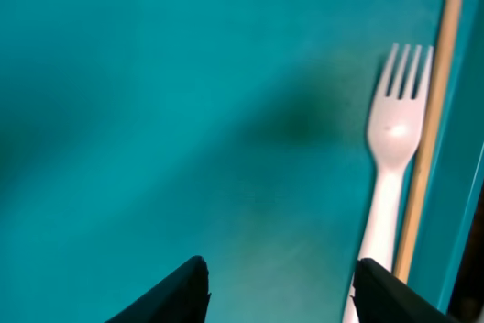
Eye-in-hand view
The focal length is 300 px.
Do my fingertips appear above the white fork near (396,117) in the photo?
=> no
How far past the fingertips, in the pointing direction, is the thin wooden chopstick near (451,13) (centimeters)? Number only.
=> 8.9
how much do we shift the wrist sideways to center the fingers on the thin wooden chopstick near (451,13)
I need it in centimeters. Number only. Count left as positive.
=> -8.2
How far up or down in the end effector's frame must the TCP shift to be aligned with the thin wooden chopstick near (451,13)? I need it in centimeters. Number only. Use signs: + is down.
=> -7.8
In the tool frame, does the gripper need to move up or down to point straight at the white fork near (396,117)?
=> up
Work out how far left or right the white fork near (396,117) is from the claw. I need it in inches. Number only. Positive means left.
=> -2.3
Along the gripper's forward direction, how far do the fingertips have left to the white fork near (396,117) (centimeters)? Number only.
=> 7.5
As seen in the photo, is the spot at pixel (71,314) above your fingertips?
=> no
